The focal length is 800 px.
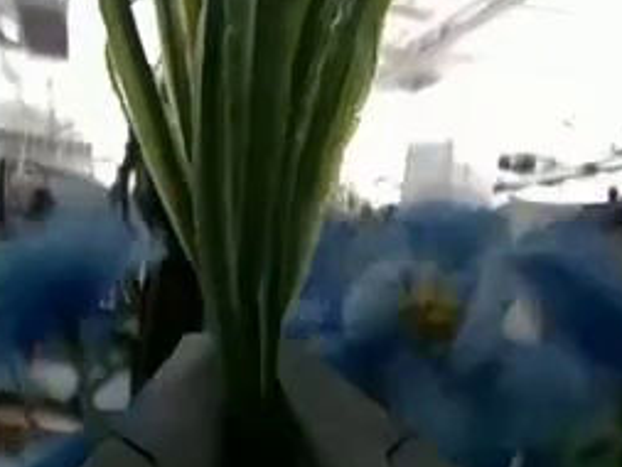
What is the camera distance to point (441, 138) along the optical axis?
4690 millimetres

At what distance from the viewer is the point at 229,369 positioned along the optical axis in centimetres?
9.0

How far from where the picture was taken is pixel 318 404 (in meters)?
0.082

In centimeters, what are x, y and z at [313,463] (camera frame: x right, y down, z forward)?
(0.0, 2.0, 7.1)

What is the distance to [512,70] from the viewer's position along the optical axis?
4.710 meters

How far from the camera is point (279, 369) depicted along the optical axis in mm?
91

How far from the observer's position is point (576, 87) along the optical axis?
4770 millimetres

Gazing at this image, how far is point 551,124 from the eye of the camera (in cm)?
473.9

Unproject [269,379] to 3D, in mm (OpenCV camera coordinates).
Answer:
(-5, 16, 89)

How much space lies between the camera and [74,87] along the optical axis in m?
4.983

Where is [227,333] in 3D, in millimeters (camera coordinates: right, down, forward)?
(-11, 13, 101)

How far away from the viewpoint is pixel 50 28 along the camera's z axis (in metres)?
4.928
